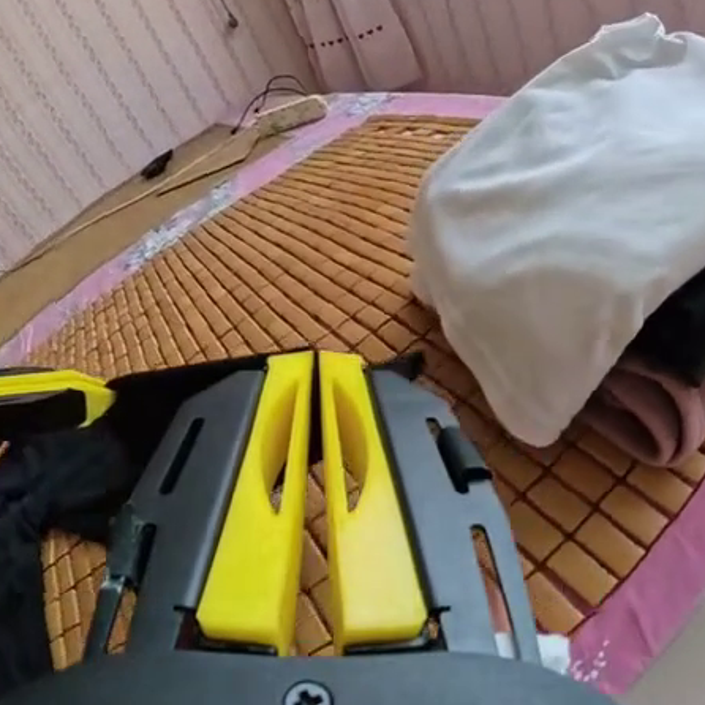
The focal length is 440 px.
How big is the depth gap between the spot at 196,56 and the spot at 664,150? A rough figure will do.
119 cm
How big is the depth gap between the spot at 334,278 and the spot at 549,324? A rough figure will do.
27 cm
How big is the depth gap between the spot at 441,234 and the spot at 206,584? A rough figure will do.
26 cm
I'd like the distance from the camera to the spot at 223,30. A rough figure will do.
140 cm
